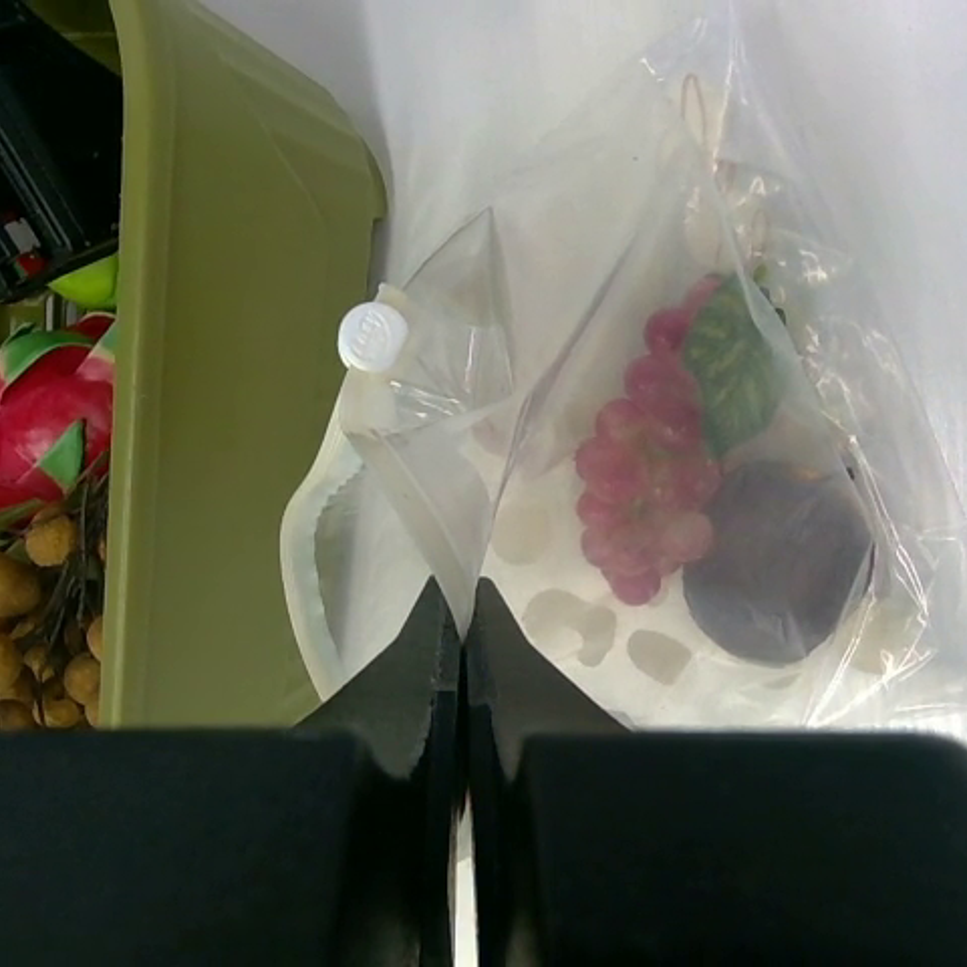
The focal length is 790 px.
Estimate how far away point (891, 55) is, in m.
0.276
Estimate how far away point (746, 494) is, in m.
0.302
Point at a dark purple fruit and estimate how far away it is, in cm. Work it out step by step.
Position in the image: (782, 573)
Edges: (746, 657), (812, 473)
Span in the image = √((812 - 746)² + (657 - 473)²) = 195 px
Physical span ≈ 7.4 cm
Distance from the camera = focal length · physical span / span in the image = 790 · 7.4 / 195 = 30.0 cm
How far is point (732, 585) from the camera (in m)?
0.301
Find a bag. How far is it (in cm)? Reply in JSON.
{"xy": [631, 407], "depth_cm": 31.6}
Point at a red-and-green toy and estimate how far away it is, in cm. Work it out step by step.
Position in the image: (41, 418)
Edges: (34, 329), (34, 498)
Span in the image = 498 - 329 = 169 px
Physical span ≈ 7.3 cm
Distance from the camera = focal length · physical span / span in the image = 790 · 7.3 / 169 = 34.1 cm
